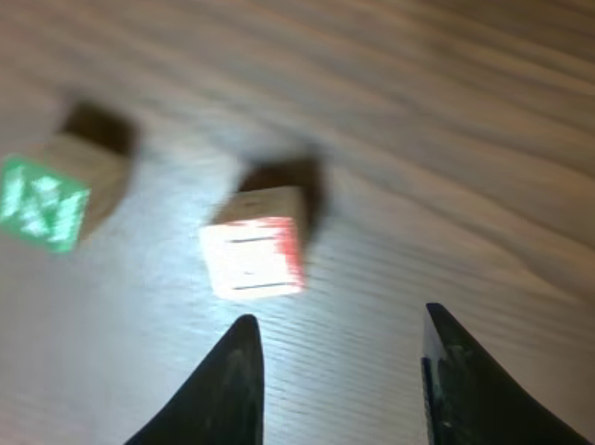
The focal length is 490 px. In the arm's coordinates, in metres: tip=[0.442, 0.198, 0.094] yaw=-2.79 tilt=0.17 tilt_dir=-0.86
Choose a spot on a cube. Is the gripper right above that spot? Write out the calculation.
Cube: pixel (64, 180)
Going straight down, the gripper lands at: (345, 190)
Offset right in the image: about -0.095 m
Offset up in the image: about 0.010 m
Image right, in the arm's axes = (cos(yaw), sin(yaw)) = (cos(-2.79), sin(-2.79)) = (-0.939, -0.344)
Image up, in the arm's axes = (-sin(yaw), cos(yaw)) = (0.344, -0.939)
Move = offset right * image right + offset up * image up = -0.095 * (-0.939, -0.344) + 0.010 * (0.344, -0.939) = (0.093, 0.023) m
Target = tip + move = (0.442, 0.198) + (0.093, 0.023) = (0.535, 0.221) m
Length of the move = sqrt(0.093^2 + 0.023^2) = 0.096 m
Lined up (within 0.02 m)? 0.096 >= 0.02, so no
